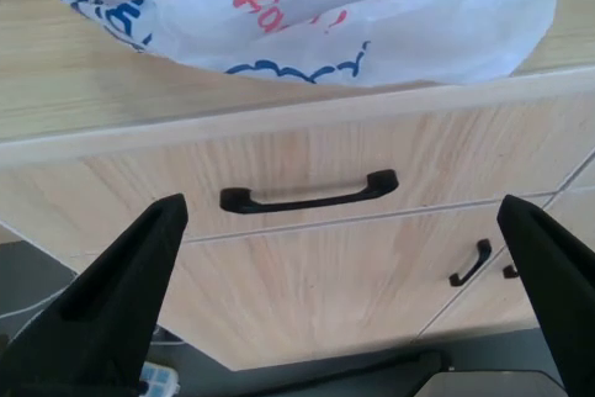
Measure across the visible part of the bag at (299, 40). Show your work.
Physical size ≈ 19.8 cm
Edge pixels: (120, 40), (538, 40)
Apparent size = 538 - 120 = 418 px
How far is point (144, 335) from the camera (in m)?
0.10
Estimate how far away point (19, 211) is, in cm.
28.0
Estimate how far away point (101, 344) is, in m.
0.08
